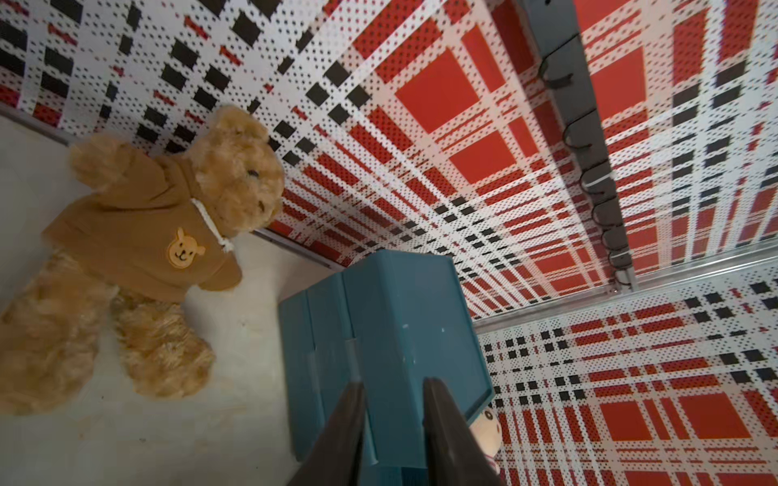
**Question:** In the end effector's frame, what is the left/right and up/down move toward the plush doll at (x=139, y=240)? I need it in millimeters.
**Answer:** Go 230 mm left and 25 mm down.

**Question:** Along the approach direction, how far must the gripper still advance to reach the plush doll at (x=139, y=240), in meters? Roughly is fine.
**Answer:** Roughly 0.16 m.

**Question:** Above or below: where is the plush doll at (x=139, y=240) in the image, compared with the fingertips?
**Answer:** In the image, the plush doll at (x=139, y=240) is above the fingertips.

